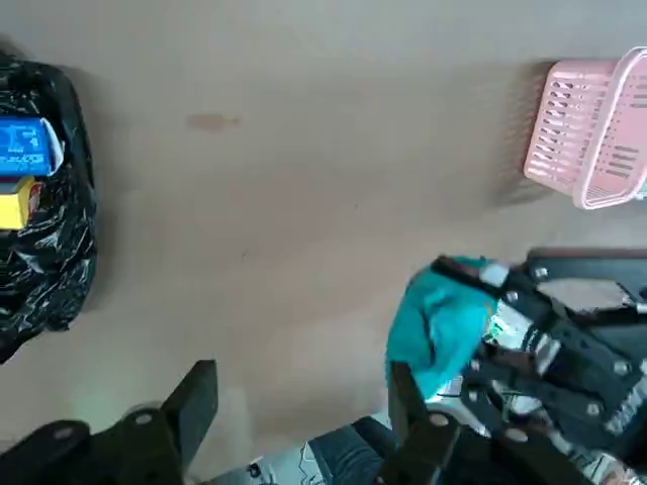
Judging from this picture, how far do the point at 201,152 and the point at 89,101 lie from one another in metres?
0.138

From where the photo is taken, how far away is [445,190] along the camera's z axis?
2.468 feet

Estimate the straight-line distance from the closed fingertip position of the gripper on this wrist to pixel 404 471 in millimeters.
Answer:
83

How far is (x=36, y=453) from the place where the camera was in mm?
89

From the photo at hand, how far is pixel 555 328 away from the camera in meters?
0.175

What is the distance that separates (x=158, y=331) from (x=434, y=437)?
60.0 centimetres

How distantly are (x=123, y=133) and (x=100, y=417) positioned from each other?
46.1 centimetres

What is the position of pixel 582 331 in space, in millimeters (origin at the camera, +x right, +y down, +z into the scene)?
(113, 37, 170)

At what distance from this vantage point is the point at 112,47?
1.436 feet

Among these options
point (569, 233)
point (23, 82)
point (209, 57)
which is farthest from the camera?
point (569, 233)

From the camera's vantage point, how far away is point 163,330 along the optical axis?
617 millimetres

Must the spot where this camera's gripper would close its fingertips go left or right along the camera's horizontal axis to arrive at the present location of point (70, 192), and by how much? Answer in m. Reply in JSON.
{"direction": "left", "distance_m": 0.280}

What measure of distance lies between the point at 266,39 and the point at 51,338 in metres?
0.504

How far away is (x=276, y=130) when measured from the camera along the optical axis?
0.560 metres

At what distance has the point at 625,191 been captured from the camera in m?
0.771

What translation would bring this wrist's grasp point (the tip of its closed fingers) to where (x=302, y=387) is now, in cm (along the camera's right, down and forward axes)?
(-3.8, 23.8, 65.5)

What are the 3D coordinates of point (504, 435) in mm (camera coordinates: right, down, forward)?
(45, 47, 97)

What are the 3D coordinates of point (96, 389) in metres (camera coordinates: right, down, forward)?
(-0.358, 0.222, 0.609)

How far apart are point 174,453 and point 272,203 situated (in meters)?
0.535

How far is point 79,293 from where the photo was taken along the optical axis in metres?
0.469

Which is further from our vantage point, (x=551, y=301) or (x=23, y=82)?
(x=23, y=82)

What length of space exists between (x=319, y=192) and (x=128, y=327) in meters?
0.359

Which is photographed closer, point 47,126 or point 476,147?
point 47,126

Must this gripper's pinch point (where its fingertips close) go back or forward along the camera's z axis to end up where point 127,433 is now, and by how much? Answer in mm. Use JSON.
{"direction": "back", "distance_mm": 60}

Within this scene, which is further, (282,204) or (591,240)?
(591,240)

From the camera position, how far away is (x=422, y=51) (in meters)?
0.607

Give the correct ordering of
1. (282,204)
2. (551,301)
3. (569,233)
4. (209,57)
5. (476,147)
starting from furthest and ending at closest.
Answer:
1. (569,233)
2. (476,147)
3. (282,204)
4. (209,57)
5. (551,301)
